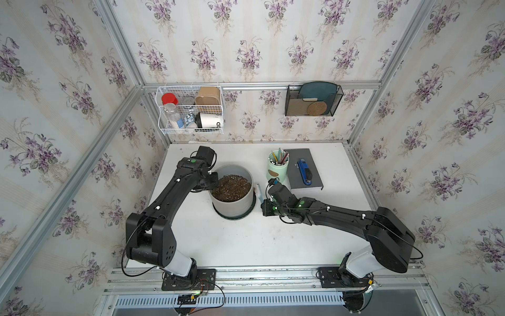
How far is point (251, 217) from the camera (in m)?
0.92
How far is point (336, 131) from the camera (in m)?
1.23
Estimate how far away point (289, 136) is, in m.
1.25
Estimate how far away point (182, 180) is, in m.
0.54
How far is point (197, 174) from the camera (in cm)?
58.2
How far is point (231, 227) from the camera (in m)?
0.88
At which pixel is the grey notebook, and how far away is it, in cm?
(303, 173), 101.0 cm
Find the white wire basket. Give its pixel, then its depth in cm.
(181, 111), 95.8 cm
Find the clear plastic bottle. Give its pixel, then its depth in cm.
(172, 114), 87.2 cm
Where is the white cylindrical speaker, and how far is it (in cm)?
(203, 120), 94.2 cm
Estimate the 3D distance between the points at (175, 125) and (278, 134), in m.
0.62
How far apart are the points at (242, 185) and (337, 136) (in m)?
0.75
